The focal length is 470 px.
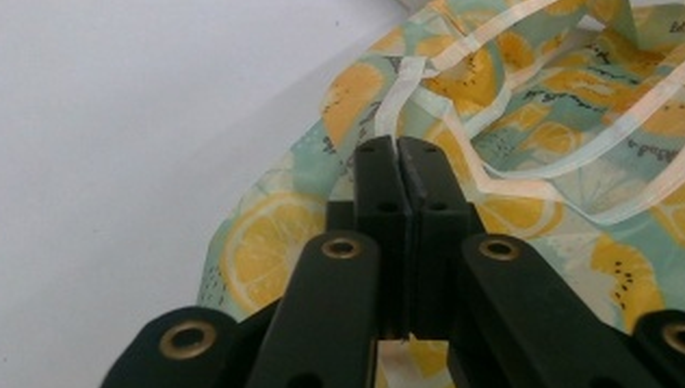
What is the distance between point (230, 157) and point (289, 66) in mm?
64

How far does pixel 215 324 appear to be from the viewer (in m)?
0.065

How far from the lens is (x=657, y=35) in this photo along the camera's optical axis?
0.209 m

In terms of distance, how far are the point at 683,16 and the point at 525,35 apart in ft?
0.233

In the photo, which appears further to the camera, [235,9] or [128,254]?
[235,9]

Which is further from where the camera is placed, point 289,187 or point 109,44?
point 109,44

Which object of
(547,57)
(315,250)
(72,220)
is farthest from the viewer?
(547,57)

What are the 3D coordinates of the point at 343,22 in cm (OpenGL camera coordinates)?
(0.1, 9.9, -27.1)

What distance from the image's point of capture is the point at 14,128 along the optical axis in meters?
0.217

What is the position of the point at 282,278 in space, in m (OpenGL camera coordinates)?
(-0.022, -0.032, -0.180)

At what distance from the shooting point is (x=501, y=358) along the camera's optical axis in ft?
0.202

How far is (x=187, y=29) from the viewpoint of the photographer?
0.256 metres

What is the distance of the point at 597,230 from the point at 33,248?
0.208 meters

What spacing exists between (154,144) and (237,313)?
0.320 ft

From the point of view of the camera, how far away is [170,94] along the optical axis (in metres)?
0.235

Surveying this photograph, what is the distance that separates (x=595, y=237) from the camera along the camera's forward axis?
13.4 cm

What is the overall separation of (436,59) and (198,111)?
0.118 meters

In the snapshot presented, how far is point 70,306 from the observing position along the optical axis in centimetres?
18.5

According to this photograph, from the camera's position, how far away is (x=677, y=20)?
0.674 ft

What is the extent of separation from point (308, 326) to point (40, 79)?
0.233 meters

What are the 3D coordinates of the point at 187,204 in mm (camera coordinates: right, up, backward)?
(-68, -5, -209)

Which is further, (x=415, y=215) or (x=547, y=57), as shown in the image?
(x=547, y=57)

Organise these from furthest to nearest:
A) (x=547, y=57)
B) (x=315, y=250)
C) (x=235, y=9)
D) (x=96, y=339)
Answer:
1. (x=235, y=9)
2. (x=547, y=57)
3. (x=96, y=339)
4. (x=315, y=250)
